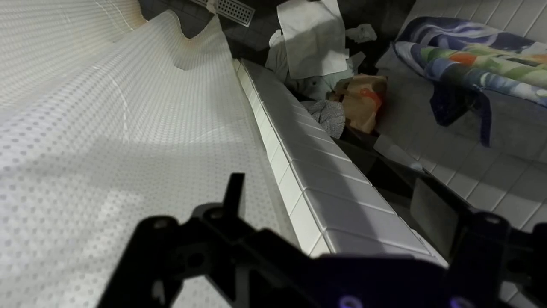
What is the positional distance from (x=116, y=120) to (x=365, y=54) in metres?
0.688

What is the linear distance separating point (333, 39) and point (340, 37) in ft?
0.061

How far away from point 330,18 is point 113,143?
2.135ft

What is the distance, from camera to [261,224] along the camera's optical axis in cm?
25.7

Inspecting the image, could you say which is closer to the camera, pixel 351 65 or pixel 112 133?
pixel 112 133

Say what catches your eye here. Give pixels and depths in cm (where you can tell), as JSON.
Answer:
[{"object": "brown paper bag", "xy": [363, 102]}, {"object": "dotted curtain", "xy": [107, 150], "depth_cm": 35.7}, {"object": "white cloth", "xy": [314, 38], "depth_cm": 83.9}]

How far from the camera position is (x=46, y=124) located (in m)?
0.264

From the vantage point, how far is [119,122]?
0.412m

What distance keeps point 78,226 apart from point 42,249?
0.046 metres

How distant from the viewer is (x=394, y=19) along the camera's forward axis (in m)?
0.846

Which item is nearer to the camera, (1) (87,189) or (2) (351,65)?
(1) (87,189)

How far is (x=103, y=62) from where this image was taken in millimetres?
442

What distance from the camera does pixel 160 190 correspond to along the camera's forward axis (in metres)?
0.348

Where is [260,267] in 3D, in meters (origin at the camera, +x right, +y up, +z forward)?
(-0.004, -0.031, 0.086)

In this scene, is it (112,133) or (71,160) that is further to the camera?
(112,133)

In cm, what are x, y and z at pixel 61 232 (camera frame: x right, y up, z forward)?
(-16.0, -5.9, 23.7)

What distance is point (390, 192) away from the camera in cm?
95.1

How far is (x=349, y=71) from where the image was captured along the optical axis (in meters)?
0.799
